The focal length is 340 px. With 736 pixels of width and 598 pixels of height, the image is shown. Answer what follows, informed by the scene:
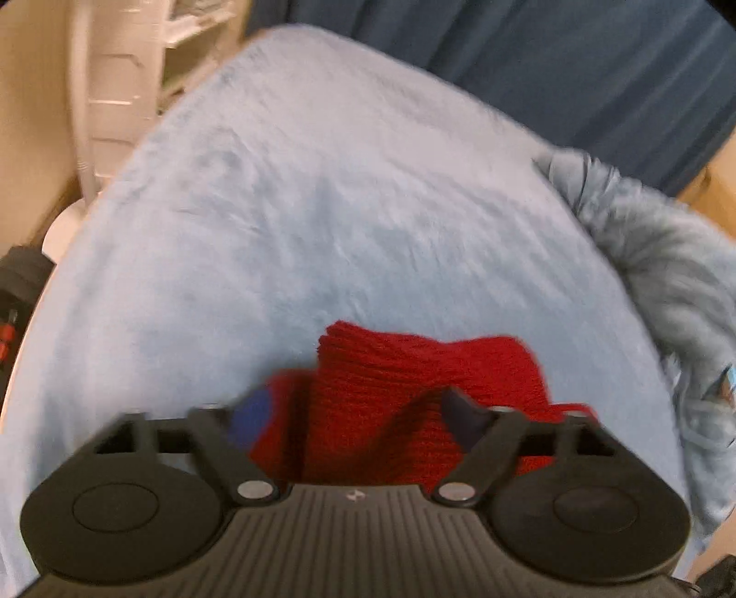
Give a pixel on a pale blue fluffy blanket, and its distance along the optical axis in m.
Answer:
[322,207], 0.349 m

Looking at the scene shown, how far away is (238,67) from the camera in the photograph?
1.578ft

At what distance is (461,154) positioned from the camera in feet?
2.010

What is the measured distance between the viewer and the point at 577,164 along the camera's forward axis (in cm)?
74.6

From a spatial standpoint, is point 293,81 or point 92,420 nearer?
point 92,420

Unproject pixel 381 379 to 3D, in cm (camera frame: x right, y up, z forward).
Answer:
(1.1, -3.4, 16.3)

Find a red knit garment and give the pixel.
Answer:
(414, 364)

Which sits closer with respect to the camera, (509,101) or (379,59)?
(379,59)

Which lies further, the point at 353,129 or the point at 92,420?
the point at 353,129

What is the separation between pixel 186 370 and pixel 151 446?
0.489 feet

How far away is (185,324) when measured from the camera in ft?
0.732

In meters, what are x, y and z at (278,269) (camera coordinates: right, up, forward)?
(-0.068, 0.032, 0.282)

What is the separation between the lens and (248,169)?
331 millimetres

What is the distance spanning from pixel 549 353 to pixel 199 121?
1.733ft

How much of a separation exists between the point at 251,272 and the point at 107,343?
12.8cm

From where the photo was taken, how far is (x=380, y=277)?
33.1 centimetres

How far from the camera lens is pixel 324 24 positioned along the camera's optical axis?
781 millimetres

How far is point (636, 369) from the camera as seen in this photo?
1.615 feet

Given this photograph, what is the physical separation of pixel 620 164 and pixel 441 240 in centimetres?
134.8
